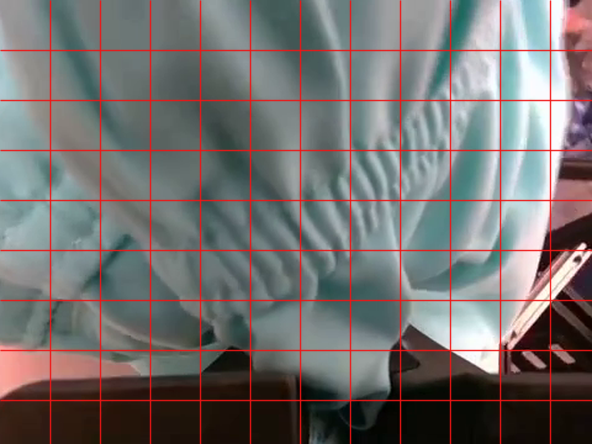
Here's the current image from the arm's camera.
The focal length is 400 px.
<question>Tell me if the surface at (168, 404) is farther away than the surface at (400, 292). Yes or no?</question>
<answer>no</answer>
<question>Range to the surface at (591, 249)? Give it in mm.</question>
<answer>495 millimeters</answer>
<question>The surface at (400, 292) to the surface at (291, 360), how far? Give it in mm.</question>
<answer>22 millimeters</answer>
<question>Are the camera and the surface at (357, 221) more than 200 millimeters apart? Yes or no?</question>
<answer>no</answer>
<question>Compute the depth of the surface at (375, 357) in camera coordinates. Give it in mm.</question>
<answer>63 millimeters</answer>
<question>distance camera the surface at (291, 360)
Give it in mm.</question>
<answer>62 millimeters</answer>
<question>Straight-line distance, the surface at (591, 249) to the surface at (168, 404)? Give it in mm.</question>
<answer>592 millimeters</answer>
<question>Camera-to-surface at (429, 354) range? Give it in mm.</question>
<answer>64 millimeters</answer>
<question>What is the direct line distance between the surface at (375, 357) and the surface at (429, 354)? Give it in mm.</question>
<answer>9 millimeters</answer>
